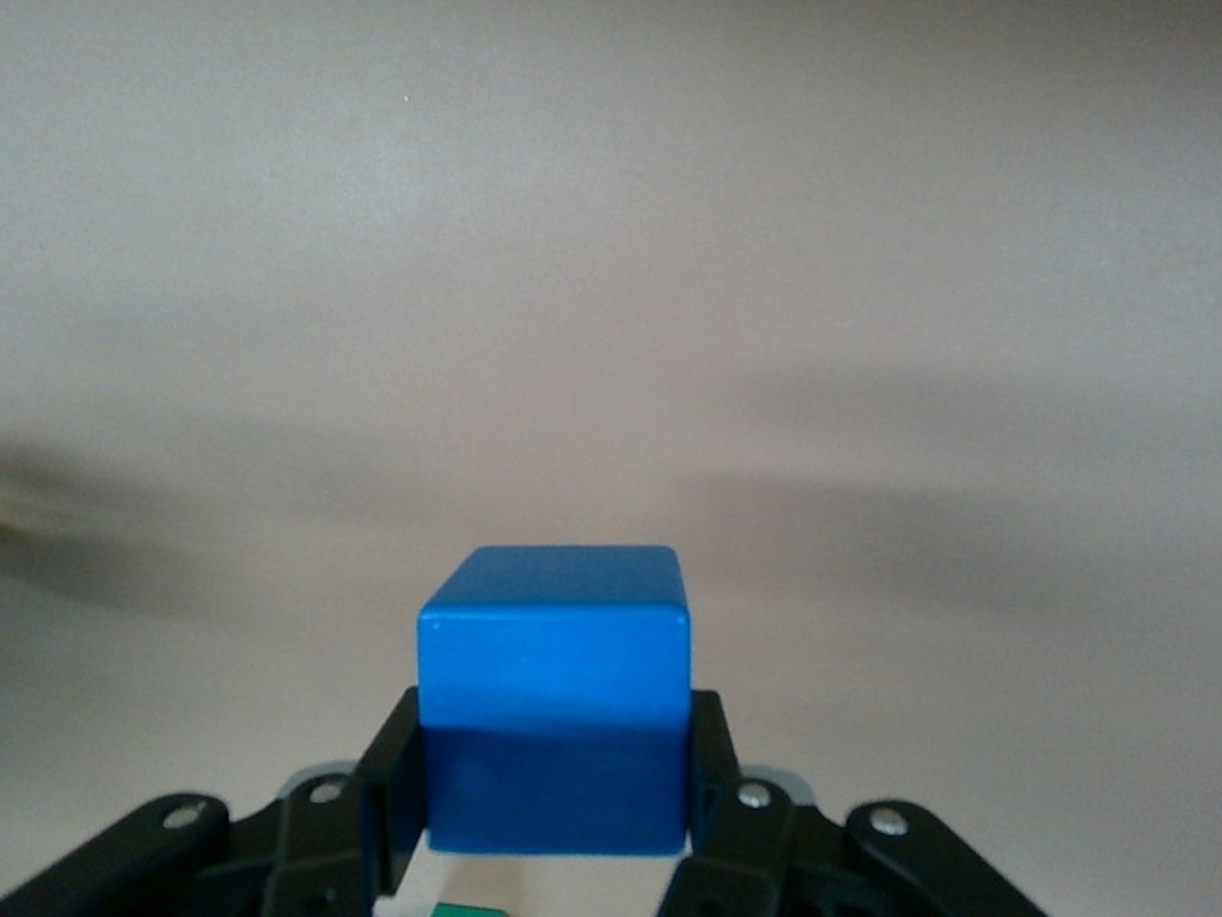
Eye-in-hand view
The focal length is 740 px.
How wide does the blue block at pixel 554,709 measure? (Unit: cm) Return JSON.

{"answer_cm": 5.1}

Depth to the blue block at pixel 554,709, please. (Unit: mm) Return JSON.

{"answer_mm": 138}

